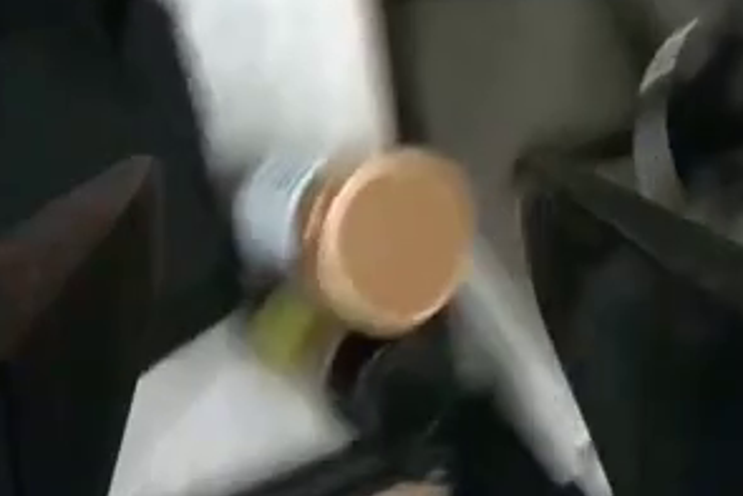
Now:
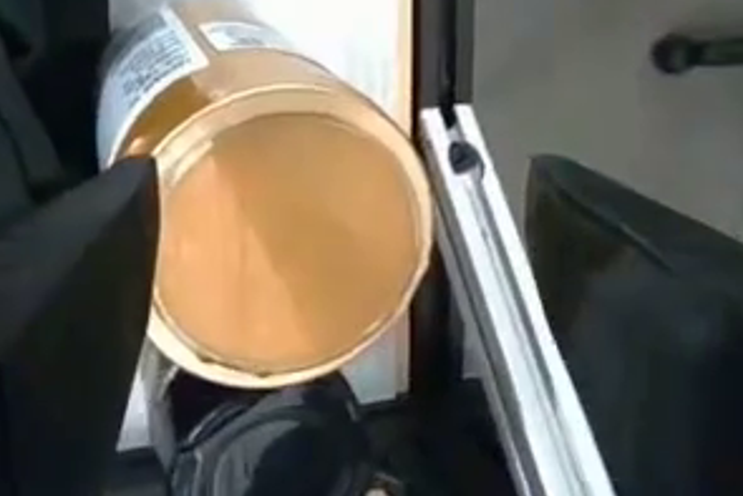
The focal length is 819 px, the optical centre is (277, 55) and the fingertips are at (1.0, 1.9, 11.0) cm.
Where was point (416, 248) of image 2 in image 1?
[471, 233]
